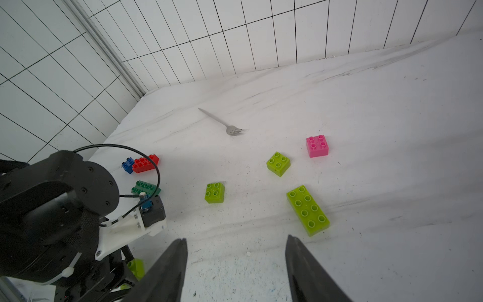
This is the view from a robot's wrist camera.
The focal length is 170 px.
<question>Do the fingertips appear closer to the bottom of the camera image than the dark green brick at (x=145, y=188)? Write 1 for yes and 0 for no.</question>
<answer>1</answer>
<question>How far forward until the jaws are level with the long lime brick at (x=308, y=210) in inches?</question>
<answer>5.0 inches</answer>
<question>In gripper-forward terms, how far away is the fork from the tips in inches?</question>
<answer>15.5 inches</answer>
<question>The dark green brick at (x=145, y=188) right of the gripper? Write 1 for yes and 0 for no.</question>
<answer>0</answer>
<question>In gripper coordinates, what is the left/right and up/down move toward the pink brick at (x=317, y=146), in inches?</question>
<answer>5.9 inches to the right / 1.7 inches down</answer>
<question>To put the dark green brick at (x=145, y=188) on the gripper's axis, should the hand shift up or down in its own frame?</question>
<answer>down</answer>
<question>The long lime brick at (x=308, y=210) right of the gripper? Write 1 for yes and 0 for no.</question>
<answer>1</answer>
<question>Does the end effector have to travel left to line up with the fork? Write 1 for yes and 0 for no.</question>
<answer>1</answer>
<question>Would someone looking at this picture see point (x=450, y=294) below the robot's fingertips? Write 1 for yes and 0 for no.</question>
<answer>1</answer>
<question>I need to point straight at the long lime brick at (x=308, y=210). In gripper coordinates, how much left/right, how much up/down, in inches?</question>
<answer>4.3 inches to the right / 3.9 inches down</answer>
